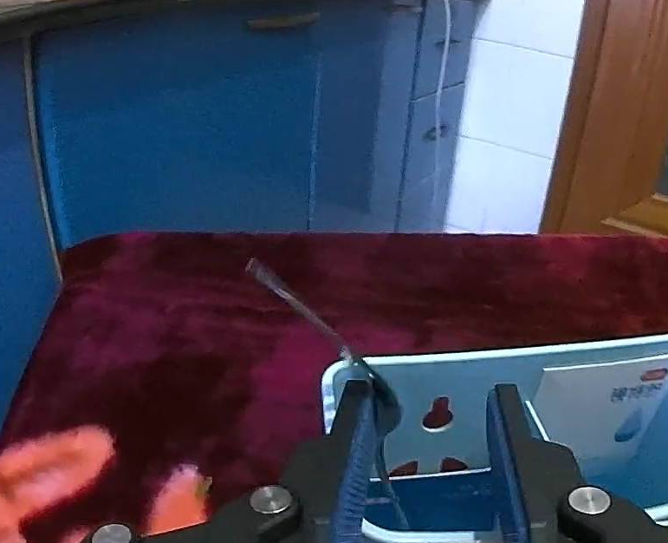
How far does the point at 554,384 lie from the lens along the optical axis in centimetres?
15.9

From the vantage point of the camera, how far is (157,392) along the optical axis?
282 millimetres

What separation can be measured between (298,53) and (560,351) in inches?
26.65

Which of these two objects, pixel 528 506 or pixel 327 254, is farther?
pixel 327 254

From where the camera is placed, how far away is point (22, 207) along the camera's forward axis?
0.433m

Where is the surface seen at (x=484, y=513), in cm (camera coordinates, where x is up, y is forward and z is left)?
(-8.9, 17.5, -5.2)

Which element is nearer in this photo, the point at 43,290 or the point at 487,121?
the point at 43,290

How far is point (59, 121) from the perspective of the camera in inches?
17.30

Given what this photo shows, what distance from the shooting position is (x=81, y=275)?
1.231 feet

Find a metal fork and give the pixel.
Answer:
(310, 312)

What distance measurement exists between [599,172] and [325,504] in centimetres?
145.3

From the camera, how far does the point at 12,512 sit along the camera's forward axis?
205 millimetres

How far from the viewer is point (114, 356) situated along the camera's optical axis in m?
0.302

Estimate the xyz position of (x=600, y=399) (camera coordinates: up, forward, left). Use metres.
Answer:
(-0.045, 0.165, -0.090)

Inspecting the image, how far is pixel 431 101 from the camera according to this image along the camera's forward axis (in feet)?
4.044

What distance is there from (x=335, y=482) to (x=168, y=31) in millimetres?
545

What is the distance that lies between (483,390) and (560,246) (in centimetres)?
32.0
